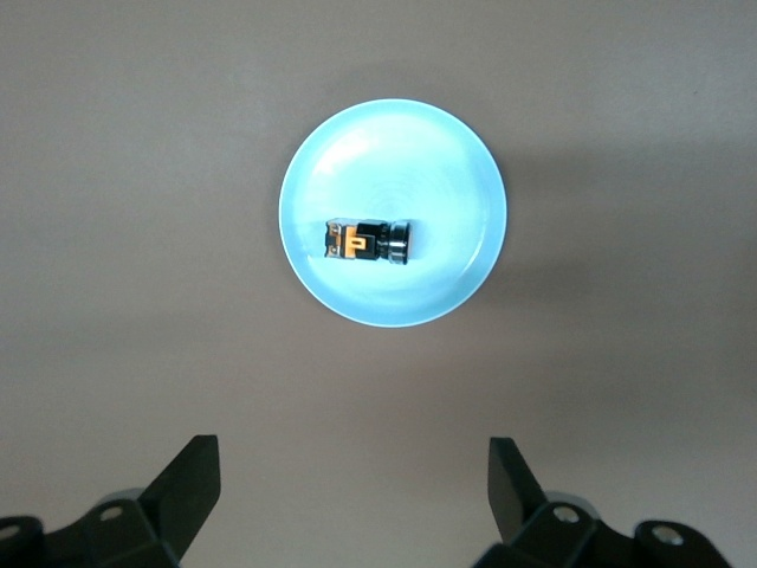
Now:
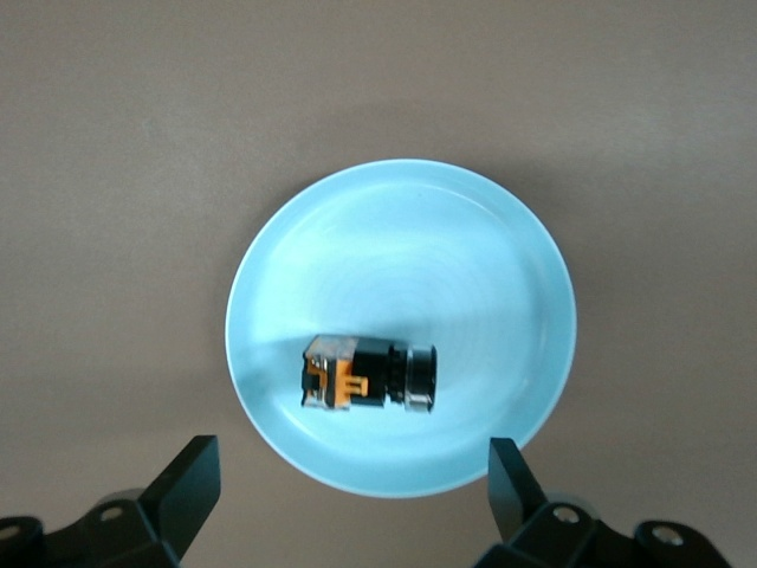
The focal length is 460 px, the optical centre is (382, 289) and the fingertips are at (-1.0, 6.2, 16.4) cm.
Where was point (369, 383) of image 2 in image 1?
[366, 242]
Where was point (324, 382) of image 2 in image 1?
[339, 241]
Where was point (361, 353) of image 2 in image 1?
[362, 223]
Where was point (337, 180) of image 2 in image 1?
[351, 112]
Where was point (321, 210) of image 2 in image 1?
[340, 132]
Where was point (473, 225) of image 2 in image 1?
[440, 145]
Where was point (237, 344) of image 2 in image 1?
[286, 222]
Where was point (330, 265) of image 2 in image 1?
[345, 170]
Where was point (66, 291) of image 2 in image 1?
[180, 187]
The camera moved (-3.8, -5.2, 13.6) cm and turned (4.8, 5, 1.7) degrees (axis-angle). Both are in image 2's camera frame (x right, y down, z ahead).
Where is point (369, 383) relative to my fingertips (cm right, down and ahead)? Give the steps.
Match in image 1: (366, 242)
Lens distortion: small
With the camera's turn undone = (366, 242) rotated by (-4.8, -5, -1.7) degrees = (325, 282)
Shift in y = 282 − 383 = -101 px
Pixels from centre = 282 − 289 = -7 px
Depth = (focal length × move down − pixels from centre × move ahead) / shift = (460 × (-5.2) − (-7) × 13.6) / (-101) = (-2392 − (-95.2)) / (-101) = -2296.8 / (-101) = 22.7 cm
Right of the camera = (x − centre x) × depth / focal length = (369 − 382) × 22.7 / 460 = -0.6 cm
Down from the camera = (y − centre y) × depth / focal length = (383 − 289) × 22.7 / 460 = 4.6 cm
Offset = (right, down, depth) − fingertips = (-0.6, 4.6, 22.7) − (-1.0, 6.2, 16.4) = (0.4, -1.6, 6.3) cm
Would the fingertips close on that exact spot? no
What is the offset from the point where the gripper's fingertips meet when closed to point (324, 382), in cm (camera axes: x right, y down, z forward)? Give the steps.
Match in image 1: (339, 241)
Lens distortion: small
With the camera's turn undone = (339, 241) rotated by (-4.8, -5, -1.7) degrees = (298, 281)
Shift in y = 281 − 382 = -101 px
Pixels from centre = 281 − 289 = -8 px
Depth = (focal length × move down − pixels from centre × move ahead) / shift = (460 × (-5.2) − (-8) × 13.6) / (-101) = (-2392 − (-108.8)) / (-101) = -2283.2 / (-101) = 22.6 cm
Right of the camera = (x − centre x) × depth / focal length = (324 − 382) × 22.6 / 460 = -2.8 cm
Down from the camera = (y − centre y) × depth / focal length = (382 − 289) × 22.6 / 460 = 4.6 cm
Offset = (right, down, depth) − fingertips = (-2.8, 4.6, 22.6) − (-1.0, 6.2, 16.4) = (-1.8, -1.6, 6.2) cm
Would the fingertips close on that exact spot? no
